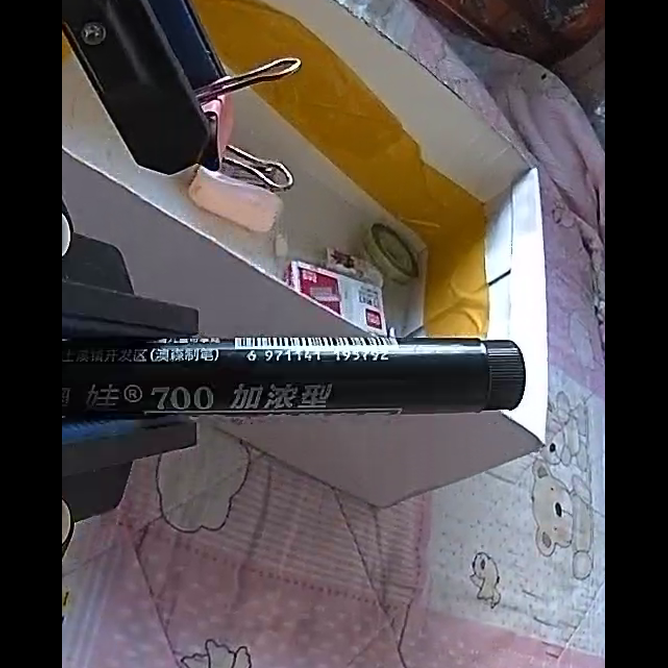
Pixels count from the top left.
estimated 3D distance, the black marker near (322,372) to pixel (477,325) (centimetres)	28.2
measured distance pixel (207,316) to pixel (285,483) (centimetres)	12.7
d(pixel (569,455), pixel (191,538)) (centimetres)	34.8
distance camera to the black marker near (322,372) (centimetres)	10.9
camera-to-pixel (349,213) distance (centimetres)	46.5
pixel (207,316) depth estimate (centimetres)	24.6
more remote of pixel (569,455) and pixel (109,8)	pixel (569,455)
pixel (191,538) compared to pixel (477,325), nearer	pixel (191,538)
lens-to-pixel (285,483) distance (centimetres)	33.6
